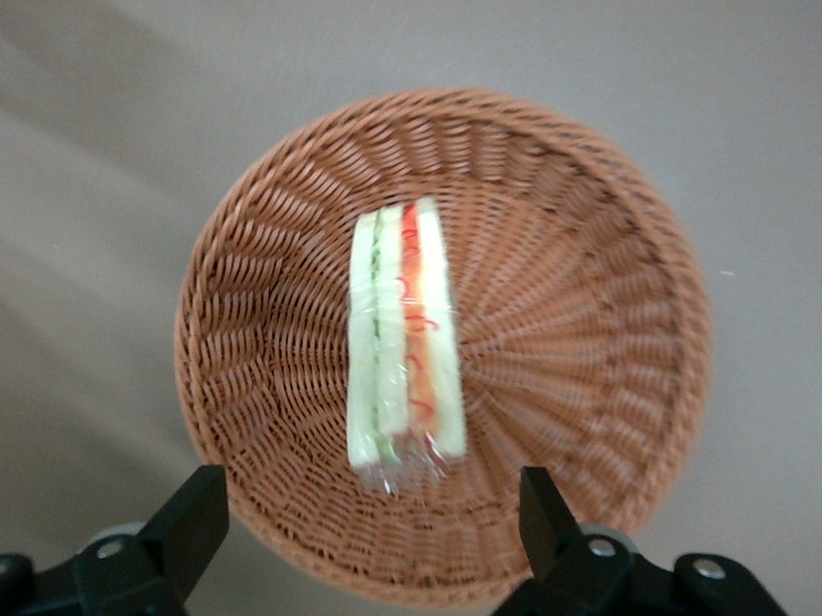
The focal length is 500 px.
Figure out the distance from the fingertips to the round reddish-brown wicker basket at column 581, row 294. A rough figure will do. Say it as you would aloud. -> nineteen centimetres
